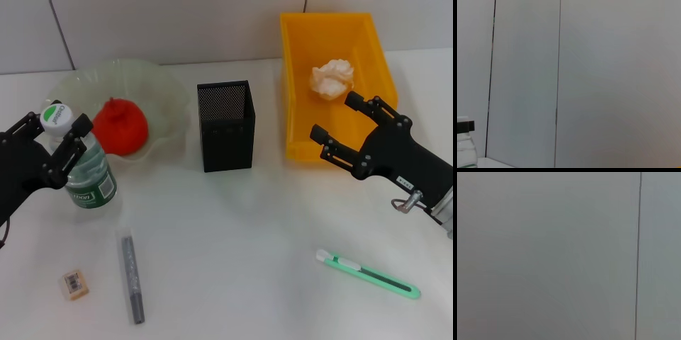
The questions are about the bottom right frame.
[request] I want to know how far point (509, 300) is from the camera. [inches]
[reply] 18.7 inches
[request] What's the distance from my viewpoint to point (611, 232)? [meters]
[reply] 0.591 meters
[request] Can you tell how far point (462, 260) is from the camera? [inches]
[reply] 17.5 inches
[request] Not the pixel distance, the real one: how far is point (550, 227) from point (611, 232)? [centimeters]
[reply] 10.6 centimeters
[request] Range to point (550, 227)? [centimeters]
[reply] 52.4 centimeters
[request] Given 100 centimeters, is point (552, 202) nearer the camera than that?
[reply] yes
